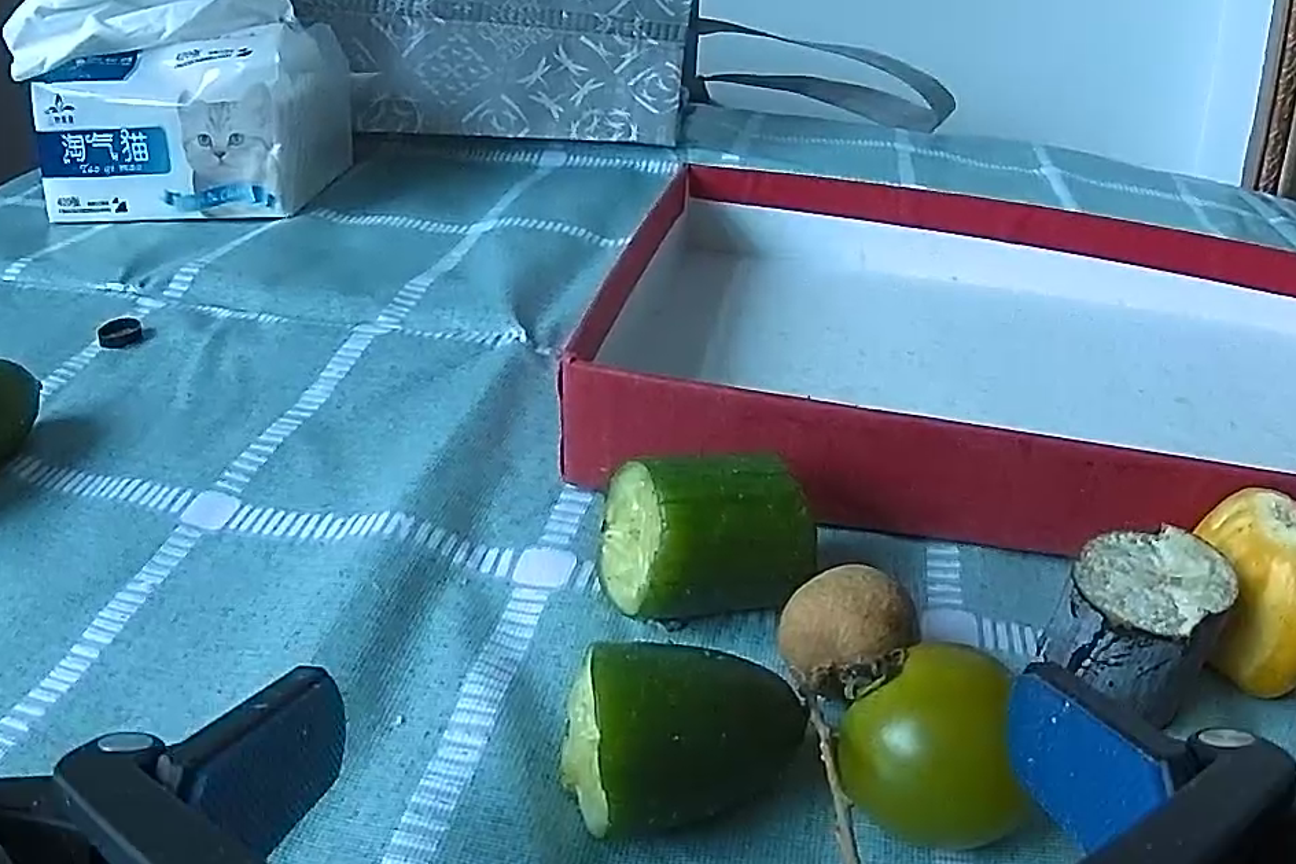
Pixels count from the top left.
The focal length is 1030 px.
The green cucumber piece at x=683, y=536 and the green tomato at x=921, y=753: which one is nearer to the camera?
green tomato

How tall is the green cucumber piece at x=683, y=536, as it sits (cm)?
3.1

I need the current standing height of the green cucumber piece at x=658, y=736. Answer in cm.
3.1

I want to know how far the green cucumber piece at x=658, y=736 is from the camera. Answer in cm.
15.5

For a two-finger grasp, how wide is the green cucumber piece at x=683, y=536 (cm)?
3.2

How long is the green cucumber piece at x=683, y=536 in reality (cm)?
4.5

